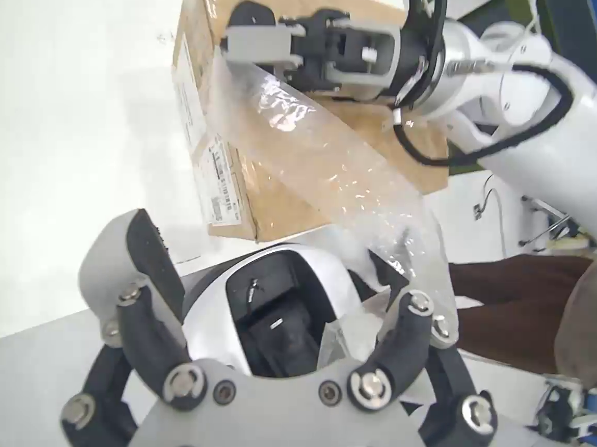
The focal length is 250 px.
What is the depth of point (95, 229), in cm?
28.5
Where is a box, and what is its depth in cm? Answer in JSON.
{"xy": [243, 203], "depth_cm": 20.7}
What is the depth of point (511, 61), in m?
0.184
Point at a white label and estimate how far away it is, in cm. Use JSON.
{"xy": [220, 206], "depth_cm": 26.6}
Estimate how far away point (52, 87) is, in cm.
26.6
